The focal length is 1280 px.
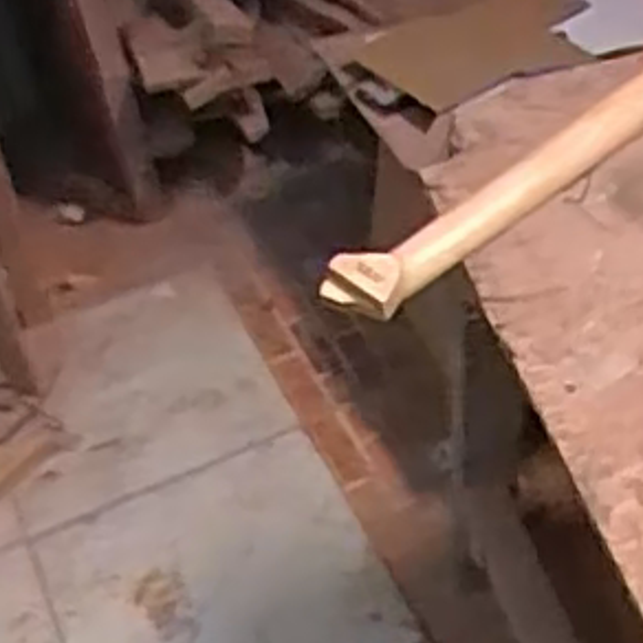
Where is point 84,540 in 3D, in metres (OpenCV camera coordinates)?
(-0.306, 0.283, 1.701)

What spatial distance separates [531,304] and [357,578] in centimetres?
76.4

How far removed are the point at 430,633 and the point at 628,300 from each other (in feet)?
2.476

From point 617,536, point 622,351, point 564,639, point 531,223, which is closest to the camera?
point 617,536

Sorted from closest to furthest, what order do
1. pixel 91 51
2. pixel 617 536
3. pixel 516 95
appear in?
pixel 617 536
pixel 516 95
pixel 91 51

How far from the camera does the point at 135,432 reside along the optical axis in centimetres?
189.8

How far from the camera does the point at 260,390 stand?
1.880m

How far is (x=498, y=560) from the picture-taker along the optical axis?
1.540 meters

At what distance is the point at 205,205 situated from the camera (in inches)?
81.05

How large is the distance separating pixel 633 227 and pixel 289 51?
3.380 feet

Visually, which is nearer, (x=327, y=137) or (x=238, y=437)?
(x=238, y=437)

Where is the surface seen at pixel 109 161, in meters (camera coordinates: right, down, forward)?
(-0.346, -0.262, 2.112)

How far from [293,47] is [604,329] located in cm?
113.4

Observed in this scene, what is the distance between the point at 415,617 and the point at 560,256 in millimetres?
732

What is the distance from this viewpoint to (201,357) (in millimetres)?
1926

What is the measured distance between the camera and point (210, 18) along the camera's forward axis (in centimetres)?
190.4

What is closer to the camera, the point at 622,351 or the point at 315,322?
the point at 622,351

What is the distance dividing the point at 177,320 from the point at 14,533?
41.6 cm

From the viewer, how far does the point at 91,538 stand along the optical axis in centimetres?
170.5

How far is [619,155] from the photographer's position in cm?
104.9

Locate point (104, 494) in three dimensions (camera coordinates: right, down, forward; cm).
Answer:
(-28.8, 23.0, 174.6)

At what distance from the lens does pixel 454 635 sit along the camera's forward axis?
156.2cm

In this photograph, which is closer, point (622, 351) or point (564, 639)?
point (622, 351)
